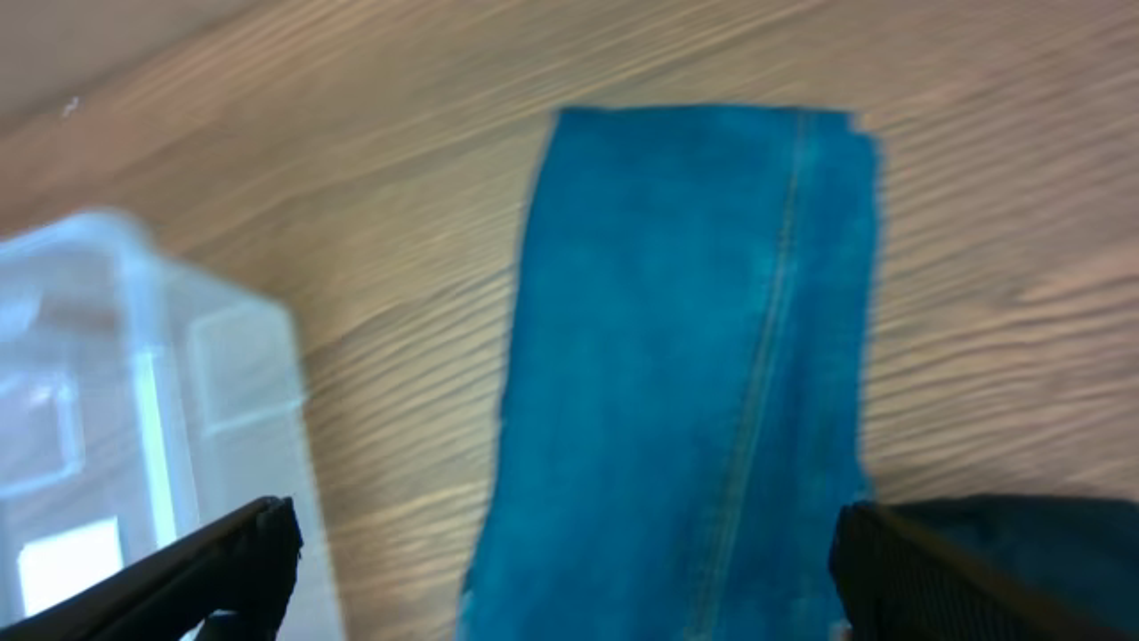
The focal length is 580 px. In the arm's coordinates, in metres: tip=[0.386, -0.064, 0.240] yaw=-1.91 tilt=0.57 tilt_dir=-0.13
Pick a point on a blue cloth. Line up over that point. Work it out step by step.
Blue cloth: at (678, 479)
Spot straight below the gripper: (619, 438)
Error right in the image ≈ 0.029 m
Error up in the image ≈ -0.019 m
Image right, in the arm's axes = (cos(yaw), sin(yaw)) = (cos(-1.91), sin(-1.91)) = (-0.333, -0.943)
Image up, in the arm's axes = (-sin(yaw), cos(yaw)) = (0.943, -0.333)
Move = error right × image right + error up × image up = 0.029 × (-0.333, -0.943) + (-0.019) × (0.943, -0.333) = (-0.028, -0.021) m
New position = tip + move = (0.386, -0.064) + (-0.028, -0.021) = (0.358, -0.085) m
Length of the move = √((-0.028)² + (-0.021)²) = 0.035 m
Lined up before the move (within 0.02 m)? 0.035 ≥ 0.02, so no
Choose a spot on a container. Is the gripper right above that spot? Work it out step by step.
Container: at (152, 385)
Spot straight below the gripper: (619, 438)
Error right in the image ≈ -0.194 m
Error up in the image ≈ 0.025 m
Image right, in the arm's axes = (cos(yaw), sin(yaw)) = (cos(-1.91), sin(-1.91)) = (-0.333, -0.943)
Image up, in the arm's axes = (-sin(yaw), cos(yaw)) = (0.943, -0.333)
Move = error right × image right + error up × image up = -0.194 × (-0.333, -0.943) + 0.025 × (0.943, -0.333) = (0.088, 0.175) m
New position = tip + move = (0.386, -0.064) + (0.088, 0.175) = (0.474, 0.111) m
Length of the move = √(0.088² + 0.175²) = 0.196 m
Lined up (within 0.02 m)? 0.196 ≥ 0.02, so no
